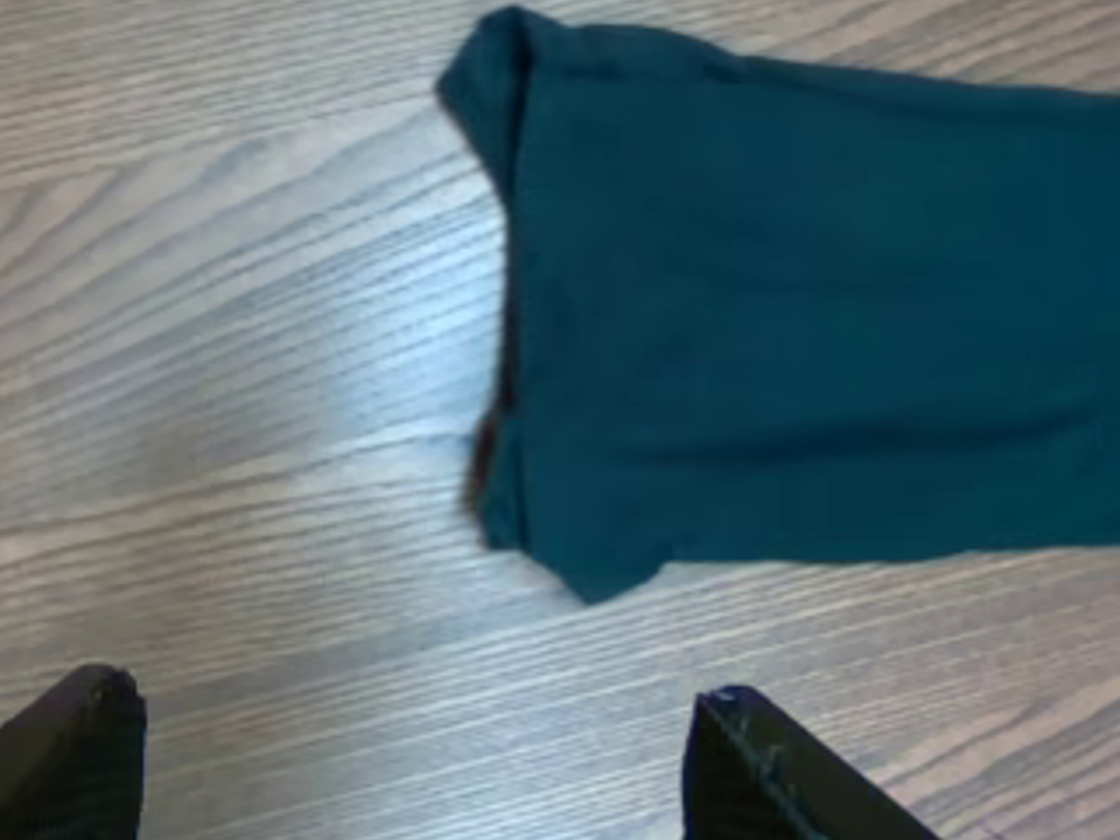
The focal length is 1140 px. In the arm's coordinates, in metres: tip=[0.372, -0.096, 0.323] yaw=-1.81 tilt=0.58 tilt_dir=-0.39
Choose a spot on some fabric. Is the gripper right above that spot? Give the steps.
Fabric: pixel (866, 271)
Spot straight below the gripper: (330, 520)
Gap right in the picture ≈ 0.210 m
Gap up in the picture ≈ 0.098 m
Picture right, in the arm's axes = (cos(yaw), sin(yaw)) = (cos(-1.81), sin(-1.81)) = (-0.237, -0.972)
Picture up, in the arm's axes = (-sin(yaw), cos(yaw)) = (0.972, -0.237)
Move = gap right * picture right + gap up * picture up = 0.210 * (-0.237, -0.972) + 0.098 * (0.972, -0.237) = (0.045, -0.227) m
Target = tip + move = (0.372, -0.096) + (0.045, -0.227) = (0.417, -0.323) m
Length of the move = sqrt(0.045^2 + (-0.227)^2) = 0.231 m
Lined up (within 0.02 m)? 0.231 >= 0.02, so no
